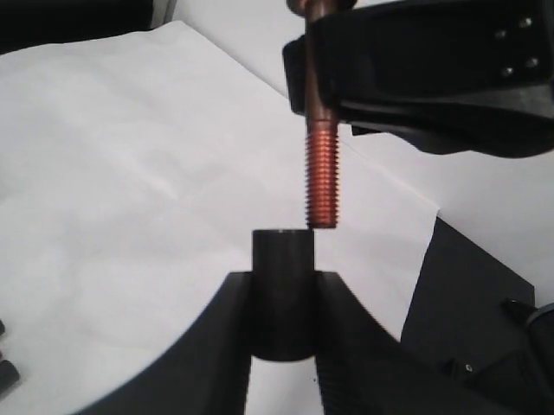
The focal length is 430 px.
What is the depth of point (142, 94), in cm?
57.3
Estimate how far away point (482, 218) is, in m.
0.655
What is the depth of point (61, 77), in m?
0.527
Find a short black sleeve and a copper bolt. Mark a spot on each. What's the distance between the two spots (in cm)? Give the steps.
Short black sleeve: at (281, 298), depth ≈ 10.8 cm
Copper bolt: at (322, 173), depth ≈ 10.1 cm
Difference across the image ≈ 3.3 cm
Depth difference = 10.8 − 10.1 = 0.7 cm
Total distance = √(difference across the image² + depth difference²) = √(3.3² + 0.7²) = 3.4 cm
